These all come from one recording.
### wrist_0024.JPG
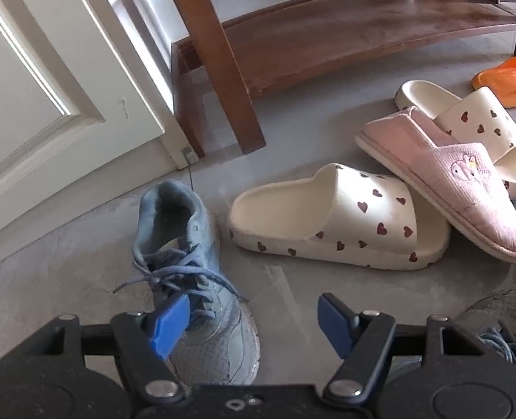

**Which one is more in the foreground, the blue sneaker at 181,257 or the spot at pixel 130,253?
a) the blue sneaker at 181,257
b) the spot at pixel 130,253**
a)

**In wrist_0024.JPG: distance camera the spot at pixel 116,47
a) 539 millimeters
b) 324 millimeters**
b)

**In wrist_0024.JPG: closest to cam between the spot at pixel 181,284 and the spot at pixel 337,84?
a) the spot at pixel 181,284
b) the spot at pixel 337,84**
a)

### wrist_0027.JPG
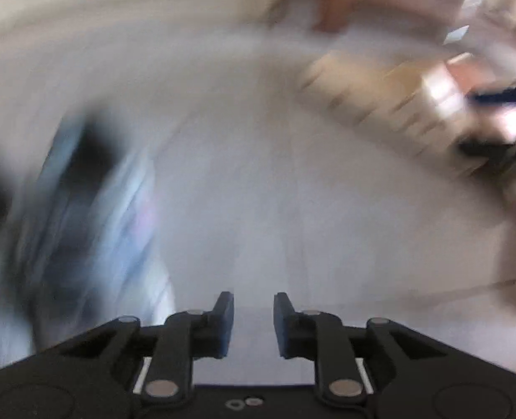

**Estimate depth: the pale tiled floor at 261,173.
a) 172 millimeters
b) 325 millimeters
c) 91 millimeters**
b)

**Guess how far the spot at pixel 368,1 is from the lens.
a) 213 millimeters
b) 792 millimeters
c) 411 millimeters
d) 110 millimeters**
c)

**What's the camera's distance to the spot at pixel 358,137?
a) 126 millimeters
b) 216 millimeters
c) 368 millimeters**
c)

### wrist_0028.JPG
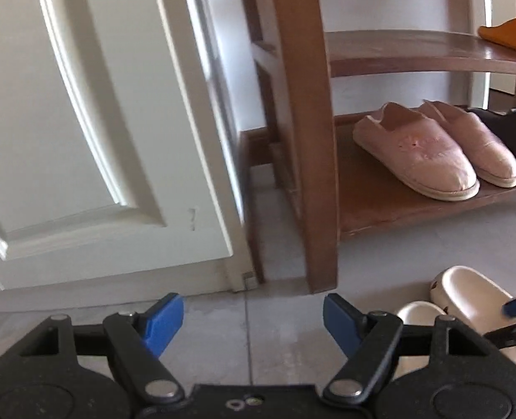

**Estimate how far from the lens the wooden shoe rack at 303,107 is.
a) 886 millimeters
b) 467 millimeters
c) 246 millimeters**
c)

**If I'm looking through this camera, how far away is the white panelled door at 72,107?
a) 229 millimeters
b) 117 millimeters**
a)

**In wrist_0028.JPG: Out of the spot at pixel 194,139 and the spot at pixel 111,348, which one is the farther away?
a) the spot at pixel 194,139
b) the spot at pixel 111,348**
a)

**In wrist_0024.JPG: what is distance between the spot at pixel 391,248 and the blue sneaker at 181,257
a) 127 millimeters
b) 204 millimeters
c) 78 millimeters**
b)

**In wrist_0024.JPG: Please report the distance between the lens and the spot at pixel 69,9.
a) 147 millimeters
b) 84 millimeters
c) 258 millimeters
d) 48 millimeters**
c)

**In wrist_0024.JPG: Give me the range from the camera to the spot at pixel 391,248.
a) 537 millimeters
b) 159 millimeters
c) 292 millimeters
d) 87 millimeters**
c)

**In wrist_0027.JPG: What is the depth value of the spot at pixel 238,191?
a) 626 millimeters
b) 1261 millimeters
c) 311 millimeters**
c)

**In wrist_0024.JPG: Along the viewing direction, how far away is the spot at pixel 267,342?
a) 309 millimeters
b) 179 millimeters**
a)

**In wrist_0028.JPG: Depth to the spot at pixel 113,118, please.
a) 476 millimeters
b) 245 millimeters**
b)

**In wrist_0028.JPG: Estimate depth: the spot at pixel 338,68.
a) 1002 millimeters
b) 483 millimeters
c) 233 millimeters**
c)

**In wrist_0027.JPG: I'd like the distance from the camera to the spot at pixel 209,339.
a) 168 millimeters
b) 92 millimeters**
b)

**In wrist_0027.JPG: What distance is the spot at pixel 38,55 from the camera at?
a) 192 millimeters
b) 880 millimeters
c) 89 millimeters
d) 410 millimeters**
d)

